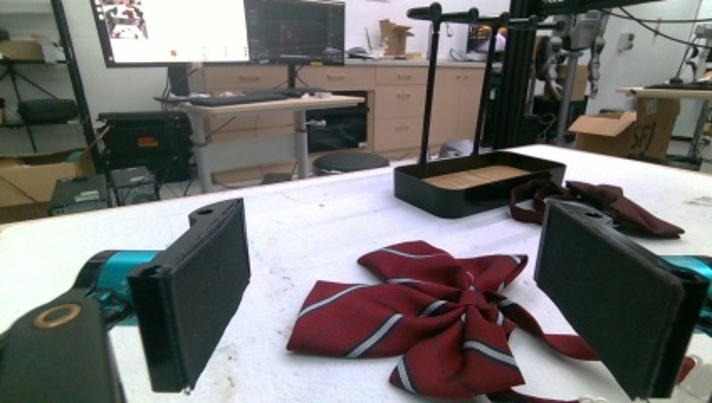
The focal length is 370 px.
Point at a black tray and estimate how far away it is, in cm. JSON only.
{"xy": [449, 204], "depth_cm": 34.7}
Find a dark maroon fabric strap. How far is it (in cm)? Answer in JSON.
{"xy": [603, 197], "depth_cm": 36.4}
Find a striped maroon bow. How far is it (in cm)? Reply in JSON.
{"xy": [435, 316], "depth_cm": 19.2}
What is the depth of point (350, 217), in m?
0.355
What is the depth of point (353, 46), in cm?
295.5
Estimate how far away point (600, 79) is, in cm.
368.9
